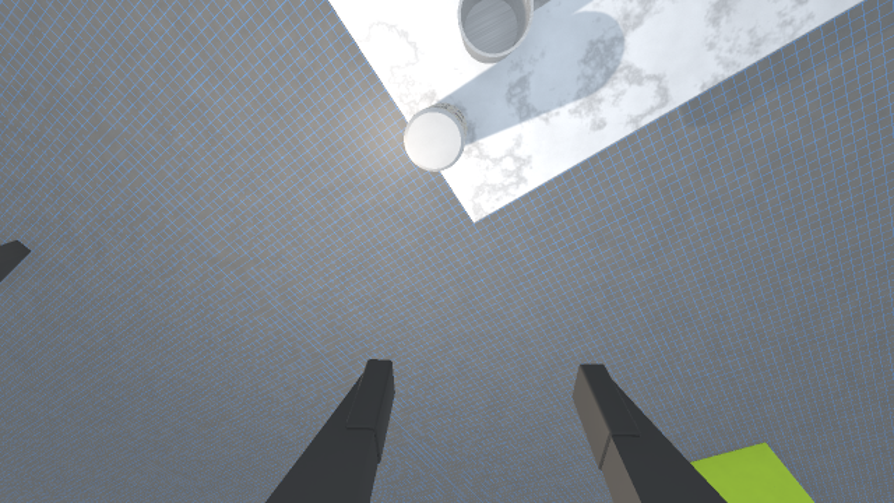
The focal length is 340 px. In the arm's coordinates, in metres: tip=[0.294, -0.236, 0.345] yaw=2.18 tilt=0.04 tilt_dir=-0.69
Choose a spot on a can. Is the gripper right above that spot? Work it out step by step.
Can: pixel (436, 137)
Spot straight below the gripper: (476, 157)
Offset right in the picture: about -0.045 m
Offset up in the picture: about 0.044 m
Picture right, in the arm's axes = (cos(yaw), sin(yaw)) = (cos(2.18), sin(2.18)) = (-0.572, 0.820)
Picture up, in the arm's axes = (-sin(yaw), cos(yaw)) = (-0.820, -0.572)
Move = offset right * picture right + offset up * picture up = -0.045 * (-0.572, 0.820) + 0.044 * (-0.820, -0.572) = (-0.010, -0.062) m
Target = tip + move = (0.294, -0.236) + (-0.010, -0.062) = (0.284, -0.298) m
Length of the move = sqrt((-0.010)^2 + (-0.062)^2) = 0.063 m
Lined up (within 0.02 m)? 0.063 >= 0.02, so no
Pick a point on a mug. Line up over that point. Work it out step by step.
Mug: pixel (495, 27)
Spot straight below the gripper: (476, 157)
Offset right in the picture: about 0.017 m
Offset up in the picture: about 0.156 m
Picture right, in the arm's axes = (cos(yaw), sin(yaw)) = (cos(2.18), sin(2.18)) = (-0.572, 0.820)
Picture up, in the arm's axes = (-sin(yaw), cos(yaw)) = (-0.820, -0.572)
Move = offset right * picture right + offset up * picture up = 0.017 * (-0.572, 0.820) + 0.156 * (-0.820, -0.572) = (-0.138, -0.075) m
Target = tip + move = (0.294, -0.236) + (-0.138, -0.075) = (0.156, -0.311) m
Length of the move = sqrt((-0.138)^2 + (-0.075)^2) = 0.157 m
Lined up before the move (within 0.02 m)? 0.157 >= 0.02, so no
